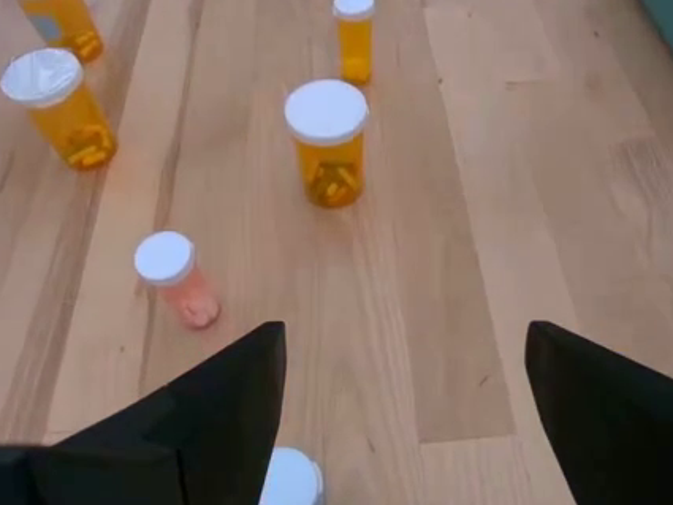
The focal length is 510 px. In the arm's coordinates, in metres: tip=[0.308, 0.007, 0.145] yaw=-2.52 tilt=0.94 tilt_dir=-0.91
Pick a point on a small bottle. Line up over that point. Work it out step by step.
Small bottle: pixel (165, 252)
Where the gripper would land: (397, 474)
Error right in the image ≈ -0.104 m
Error up in the image ≈ 0.085 m
Image right, in the arm's axes = (cos(yaw), sin(yaw)) = (cos(-2.52), sin(-2.52)) = (-0.813, -0.582)
Image up, in the arm's axes = (-sin(yaw), cos(yaw)) = (0.582, -0.813)
Move = error right · image right + error up · image up = -0.104 · (-0.813, -0.582) + 0.085 · (0.582, -0.813) = (0.134, -0.009) m
Target = tip + move = (0.308, 0.007) + (0.134, -0.009) = (0.442, -0.002) m
Length of the move = √(0.134² + (-0.009)²) = 0.134 m
Lined up already (within 0.02 m)? 0.134 ≥ 0.02, so no
